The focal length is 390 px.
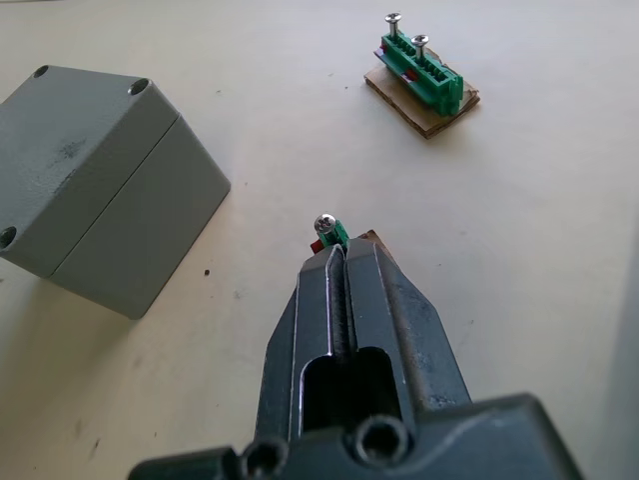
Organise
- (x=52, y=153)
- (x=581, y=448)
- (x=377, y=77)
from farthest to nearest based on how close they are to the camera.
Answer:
(x=377, y=77)
(x=52, y=153)
(x=581, y=448)

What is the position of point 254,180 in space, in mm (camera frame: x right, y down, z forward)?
(-30, -25, 175)

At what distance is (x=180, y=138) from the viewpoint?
14.5cm

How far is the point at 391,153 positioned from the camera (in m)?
0.156

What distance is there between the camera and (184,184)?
15.3cm

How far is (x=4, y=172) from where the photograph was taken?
13.4 centimetres

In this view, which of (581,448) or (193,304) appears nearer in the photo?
(581,448)

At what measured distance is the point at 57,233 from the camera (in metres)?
0.119

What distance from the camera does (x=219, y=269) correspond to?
0.514 feet

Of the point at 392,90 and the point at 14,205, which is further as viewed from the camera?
the point at 392,90

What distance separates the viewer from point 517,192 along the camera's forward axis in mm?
135

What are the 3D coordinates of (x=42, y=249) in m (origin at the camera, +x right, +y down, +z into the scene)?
(-0.084, 0.004, 0.117)

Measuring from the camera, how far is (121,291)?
144 millimetres

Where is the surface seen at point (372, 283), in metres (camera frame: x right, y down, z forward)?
(0.010, 0.009, 0.075)

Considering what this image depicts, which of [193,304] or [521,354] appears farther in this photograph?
[193,304]

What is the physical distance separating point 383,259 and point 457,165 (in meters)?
0.076

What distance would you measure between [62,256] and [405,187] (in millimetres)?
118

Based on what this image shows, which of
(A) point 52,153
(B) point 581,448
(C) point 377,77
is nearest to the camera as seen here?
(B) point 581,448

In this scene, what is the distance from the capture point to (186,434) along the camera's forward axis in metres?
0.127

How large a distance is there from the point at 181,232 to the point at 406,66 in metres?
0.116

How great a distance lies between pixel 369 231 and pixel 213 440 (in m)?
0.086

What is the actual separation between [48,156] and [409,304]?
128mm
